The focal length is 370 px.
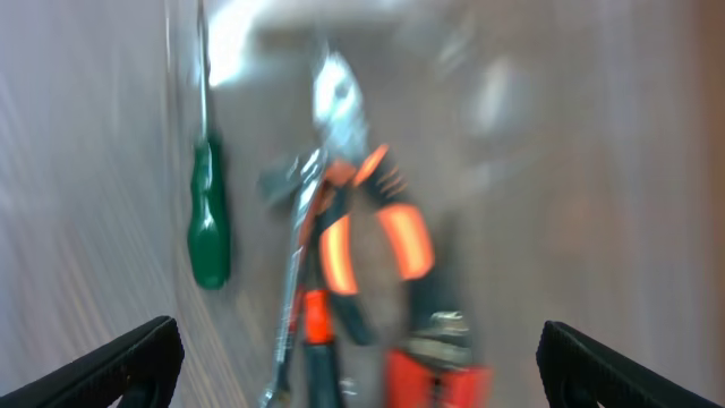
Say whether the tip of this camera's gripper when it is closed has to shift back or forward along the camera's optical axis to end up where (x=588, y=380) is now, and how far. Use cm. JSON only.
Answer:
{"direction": "back", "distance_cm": 2.0}

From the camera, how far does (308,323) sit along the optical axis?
19.0cm

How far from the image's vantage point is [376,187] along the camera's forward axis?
20.0 centimetres

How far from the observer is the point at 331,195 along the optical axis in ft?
0.641

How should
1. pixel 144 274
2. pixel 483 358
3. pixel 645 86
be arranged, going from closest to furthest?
1. pixel 144 274
2. pixel 483 358
3. pixel 645 86

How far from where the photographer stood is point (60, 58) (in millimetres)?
178

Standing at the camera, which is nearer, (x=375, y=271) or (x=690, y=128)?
(x=375, y=271)

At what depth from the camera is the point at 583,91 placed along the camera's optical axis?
0.222 metres

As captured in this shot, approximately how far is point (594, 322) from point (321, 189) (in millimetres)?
180

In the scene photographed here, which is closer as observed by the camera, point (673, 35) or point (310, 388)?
point (310, 388)

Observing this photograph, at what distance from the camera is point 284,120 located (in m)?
0.194

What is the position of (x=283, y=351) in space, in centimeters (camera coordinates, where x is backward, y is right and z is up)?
(-18.9, -3.9, -7.7)

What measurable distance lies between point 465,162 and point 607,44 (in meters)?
0.123

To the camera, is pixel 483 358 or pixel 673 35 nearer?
pixel 483 358

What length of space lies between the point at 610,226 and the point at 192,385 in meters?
0.251

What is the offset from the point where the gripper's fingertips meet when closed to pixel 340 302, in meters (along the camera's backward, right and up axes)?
(-0.098, -0.010, -0.017)

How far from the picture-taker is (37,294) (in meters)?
0.172

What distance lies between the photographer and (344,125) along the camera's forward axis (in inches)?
7.81

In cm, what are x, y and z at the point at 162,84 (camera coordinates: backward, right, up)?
(-18.5, -9.9, 6.0)

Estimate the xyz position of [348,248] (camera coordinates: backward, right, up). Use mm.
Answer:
(-195, -6, -24)

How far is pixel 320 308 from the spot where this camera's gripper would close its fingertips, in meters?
0.099

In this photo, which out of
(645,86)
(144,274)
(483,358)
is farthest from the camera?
(645,86)

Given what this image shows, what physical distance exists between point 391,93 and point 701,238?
0.718ft

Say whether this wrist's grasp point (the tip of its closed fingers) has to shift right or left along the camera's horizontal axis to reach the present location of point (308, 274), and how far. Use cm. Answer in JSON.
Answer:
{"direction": "left", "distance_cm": 2.6}

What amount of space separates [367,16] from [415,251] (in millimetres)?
132

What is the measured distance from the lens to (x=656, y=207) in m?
0.227

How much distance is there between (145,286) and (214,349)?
0.152 feet
